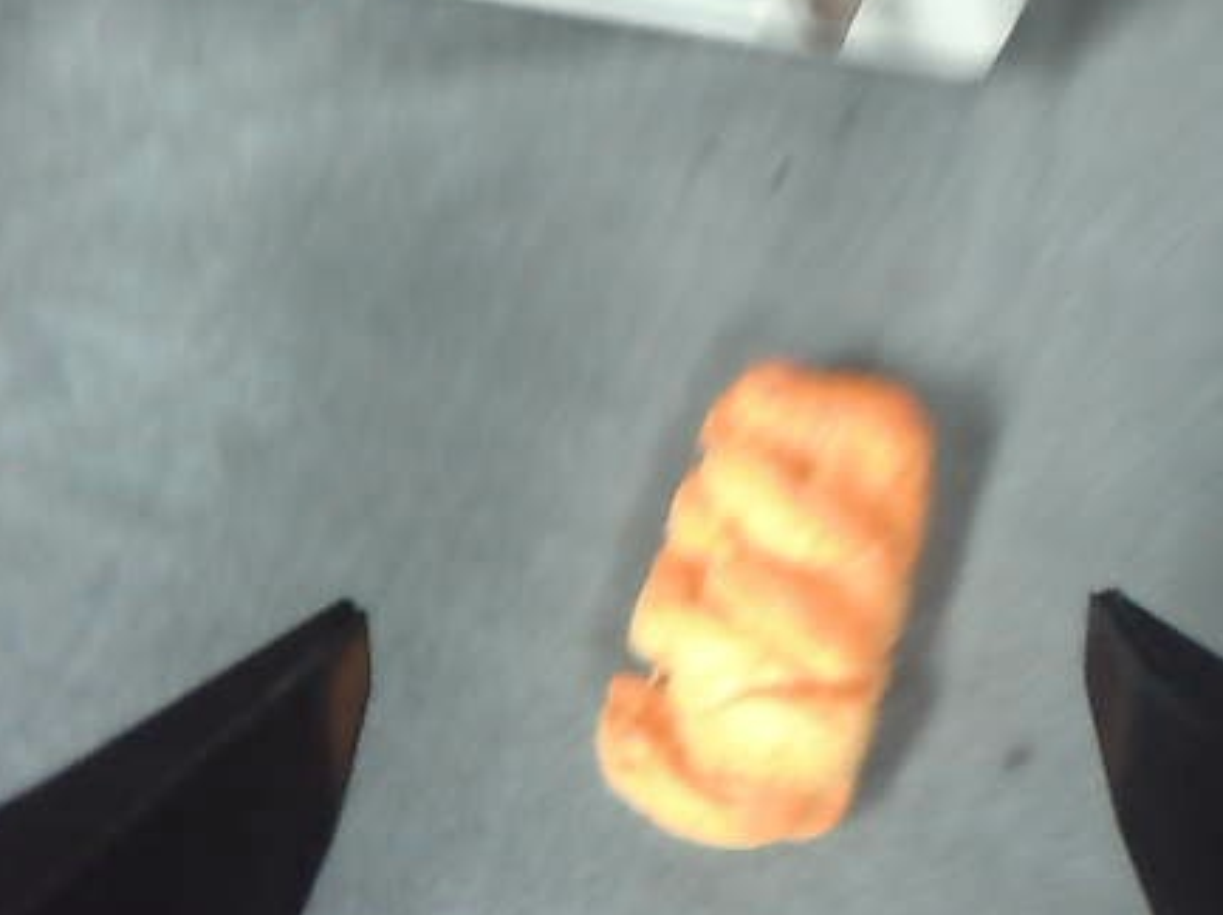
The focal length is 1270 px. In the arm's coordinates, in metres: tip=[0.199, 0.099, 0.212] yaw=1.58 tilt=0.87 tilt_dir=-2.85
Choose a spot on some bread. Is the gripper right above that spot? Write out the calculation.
Bread: at (775, 597)
Spot straight below the gripper: (992, 821)
Offset right in the picture ≈ -0.039 m
Offset up in the picture ≈ 0.043 m
Picture right, in the arm's axes = (cos(yaw), sin(yaw)) = (cos(1.58), sin(1.58)) = (-0.009, 1.000)
Picture up, in the arm's axes = (-sin(yaw), cos(yaw)) = (-1.000, -0.009)
Move = offset right · picture right + offset up · picture up = -0.039 · (-0.009, 1.000) + 0.043 · (-1.000, -0.009) = (-0.043, -0.039) m
New position = tip + move = (0.199, 0.099) + (-0.043, -0.039) = (0.156, 0.060) m
Length of the move = √((-0.043)² + (-0.039)²) = 0.058 m
Lined up (within 0.02 m)? 0.058 ≥ 0.02, so no
